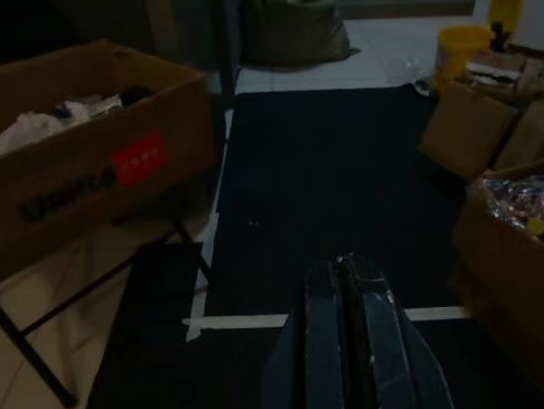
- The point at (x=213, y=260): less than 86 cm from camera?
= No.
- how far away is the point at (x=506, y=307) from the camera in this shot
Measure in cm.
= 88
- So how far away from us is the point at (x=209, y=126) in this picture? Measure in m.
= 0.86
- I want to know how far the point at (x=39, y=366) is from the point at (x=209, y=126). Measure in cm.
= 56
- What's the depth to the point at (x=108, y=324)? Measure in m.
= 1.12
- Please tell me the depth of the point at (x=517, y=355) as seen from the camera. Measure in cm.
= 90
